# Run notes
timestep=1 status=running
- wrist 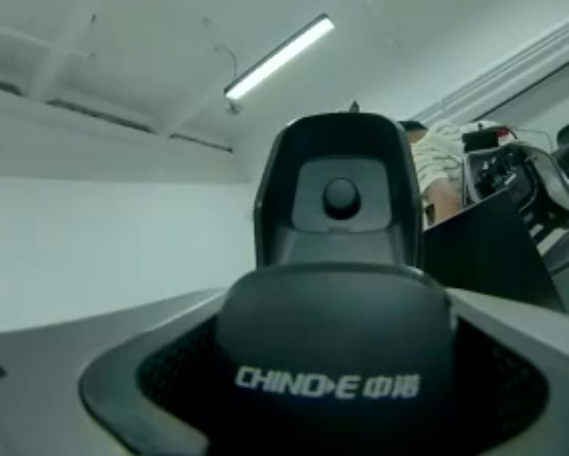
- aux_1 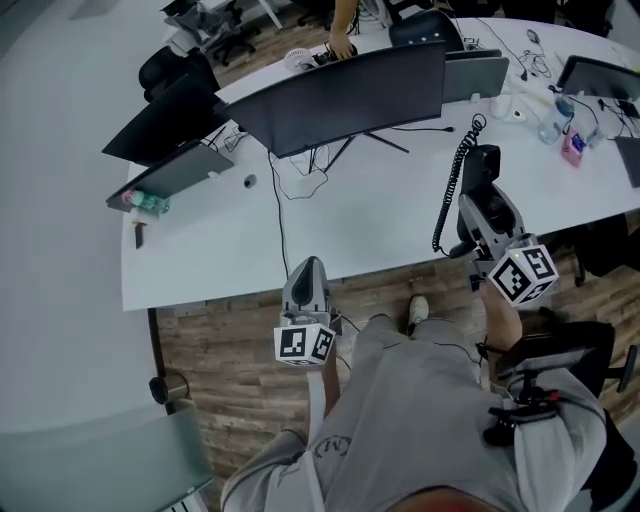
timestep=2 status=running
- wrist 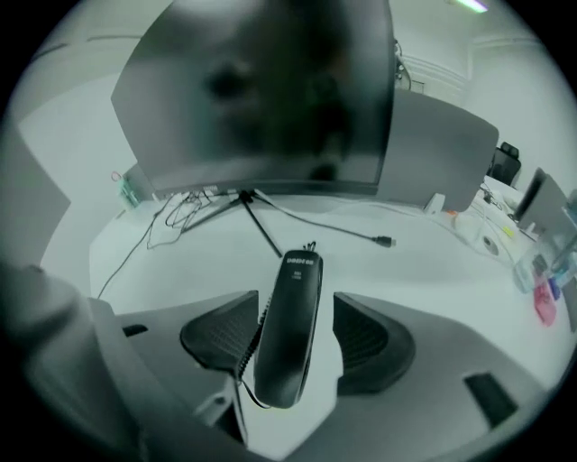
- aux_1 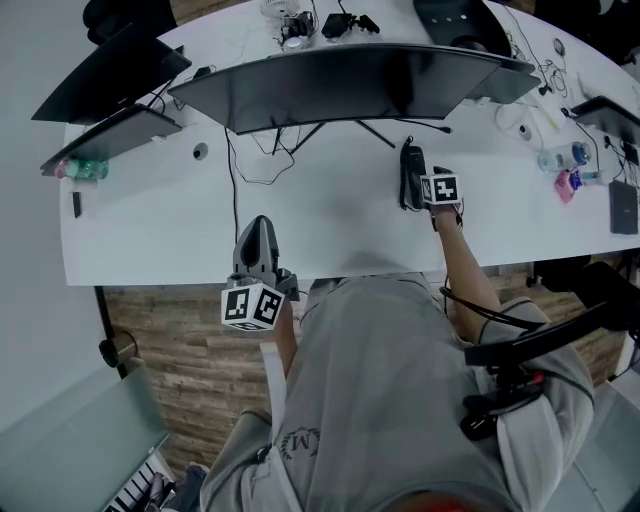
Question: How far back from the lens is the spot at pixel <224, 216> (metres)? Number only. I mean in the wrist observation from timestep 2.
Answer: 0.4

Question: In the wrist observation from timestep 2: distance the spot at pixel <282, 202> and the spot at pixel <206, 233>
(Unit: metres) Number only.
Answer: 0.2

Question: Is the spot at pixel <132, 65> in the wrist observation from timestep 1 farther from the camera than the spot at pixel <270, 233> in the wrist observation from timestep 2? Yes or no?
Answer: Yes.

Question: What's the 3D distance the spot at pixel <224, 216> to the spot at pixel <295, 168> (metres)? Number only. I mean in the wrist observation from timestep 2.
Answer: 0.3

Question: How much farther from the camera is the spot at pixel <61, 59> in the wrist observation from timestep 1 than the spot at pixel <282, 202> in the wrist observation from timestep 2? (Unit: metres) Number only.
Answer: 1.8

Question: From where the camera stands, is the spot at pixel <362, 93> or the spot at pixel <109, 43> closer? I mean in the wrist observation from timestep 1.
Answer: spot at pixel <109, 43>

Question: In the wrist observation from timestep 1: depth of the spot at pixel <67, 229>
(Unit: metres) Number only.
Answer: 2.4

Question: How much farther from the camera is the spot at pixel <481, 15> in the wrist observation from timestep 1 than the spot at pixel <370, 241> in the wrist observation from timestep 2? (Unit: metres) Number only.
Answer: 2.2

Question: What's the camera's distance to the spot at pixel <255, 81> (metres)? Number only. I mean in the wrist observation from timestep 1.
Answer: 2.6

